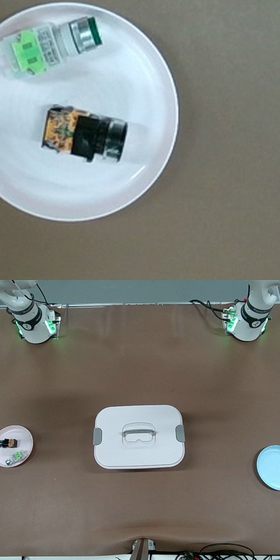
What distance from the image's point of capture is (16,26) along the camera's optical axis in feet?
1.340

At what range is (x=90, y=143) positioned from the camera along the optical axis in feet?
1.361

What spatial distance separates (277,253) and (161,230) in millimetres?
107

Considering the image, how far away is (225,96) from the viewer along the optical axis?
44.0 cm

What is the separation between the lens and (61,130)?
1.358ft

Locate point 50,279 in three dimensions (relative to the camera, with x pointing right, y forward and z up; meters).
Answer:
(-0.084, 0.473, -0.132)

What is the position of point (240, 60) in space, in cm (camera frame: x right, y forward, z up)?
(8.2, 43.3, 6.5)

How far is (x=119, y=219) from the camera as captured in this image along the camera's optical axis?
0.462 meters

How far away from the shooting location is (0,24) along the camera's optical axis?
400 millimetres

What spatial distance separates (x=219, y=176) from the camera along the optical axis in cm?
45.5

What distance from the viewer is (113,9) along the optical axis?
0.421 m

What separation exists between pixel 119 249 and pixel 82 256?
0.035m

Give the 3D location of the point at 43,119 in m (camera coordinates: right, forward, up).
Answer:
(-0.084, 0.438, 0.018)

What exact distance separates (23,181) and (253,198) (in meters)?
0.203

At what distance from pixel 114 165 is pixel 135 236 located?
0.071 m

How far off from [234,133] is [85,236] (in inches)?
6.35

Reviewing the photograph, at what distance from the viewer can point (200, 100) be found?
44.0cm

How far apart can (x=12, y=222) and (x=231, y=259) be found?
0.666 feet
